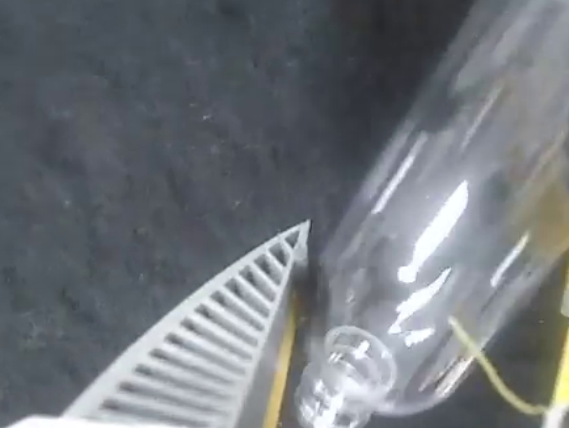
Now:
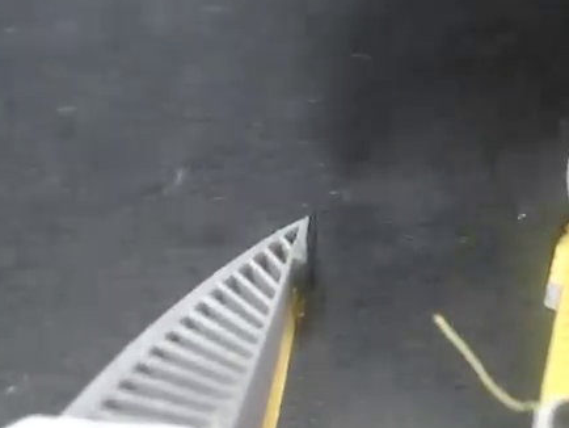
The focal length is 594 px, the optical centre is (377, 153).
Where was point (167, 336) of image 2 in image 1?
on the gripper
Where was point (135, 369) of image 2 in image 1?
on the gripper
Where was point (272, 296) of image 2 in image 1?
on the gripper
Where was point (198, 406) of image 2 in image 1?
on the gripper
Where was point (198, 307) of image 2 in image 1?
on the gripper
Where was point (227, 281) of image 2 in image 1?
on the gripper
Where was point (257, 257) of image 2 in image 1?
on the gripper
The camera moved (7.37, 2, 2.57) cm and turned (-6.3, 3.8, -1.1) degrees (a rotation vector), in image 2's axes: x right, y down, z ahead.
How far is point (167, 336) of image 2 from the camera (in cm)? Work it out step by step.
In image 1: it moves with the camera, so can't triangulate
Depth by eye: about 9.4 cm
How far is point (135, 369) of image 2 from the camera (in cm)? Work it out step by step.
In image 1: it moves with the camera, so can't triangulate
Depth by eye: about 8.7 cm
